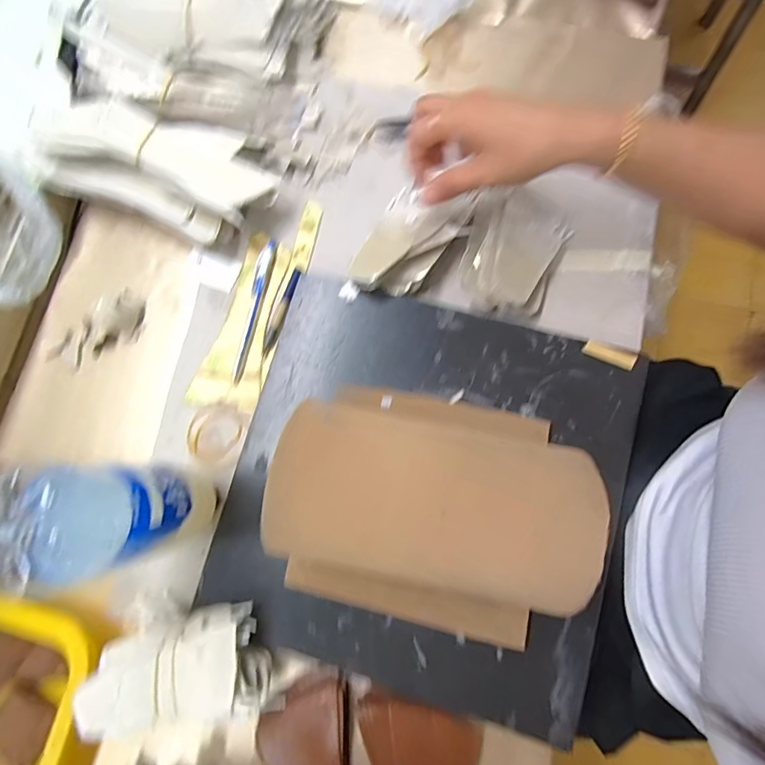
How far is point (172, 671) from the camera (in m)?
0.327
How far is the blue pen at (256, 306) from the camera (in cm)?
42.8
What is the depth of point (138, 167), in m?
0.397
